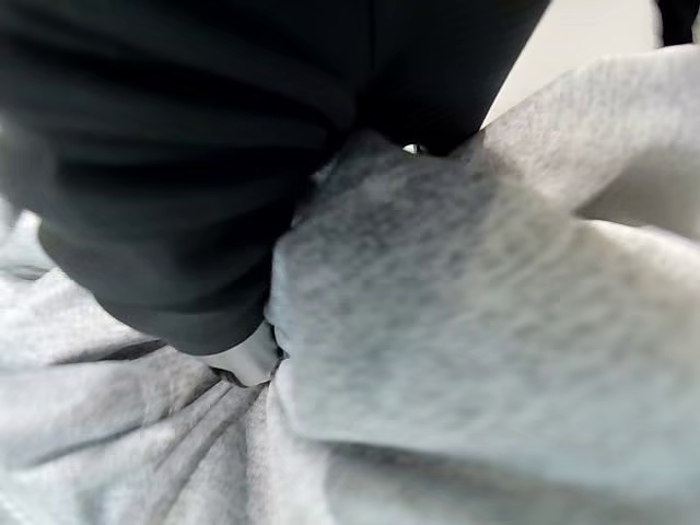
depth at the point at (454, 447) = 7 centimeters
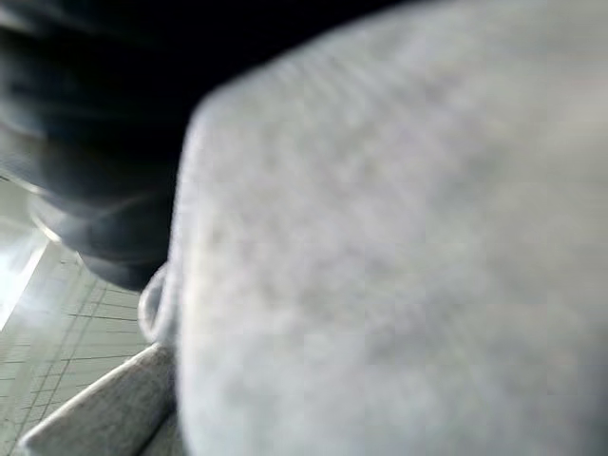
depth at the point at (507, 72) = 4 centimeters
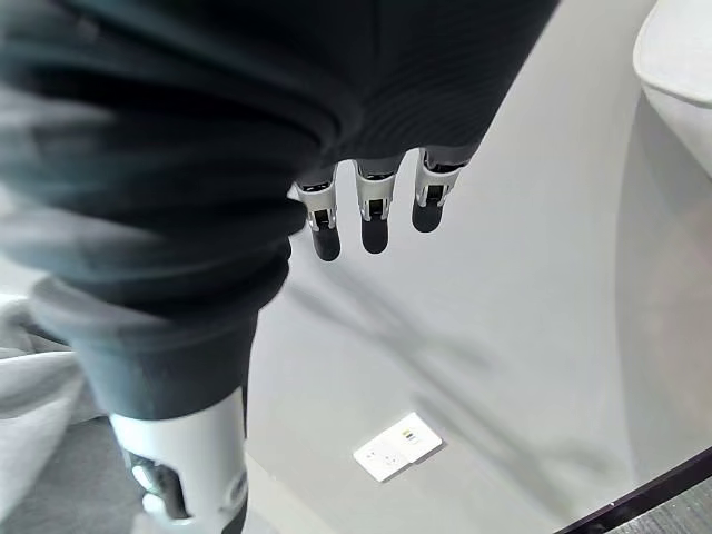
depth at the point at (495, 31) = 7 centimeters
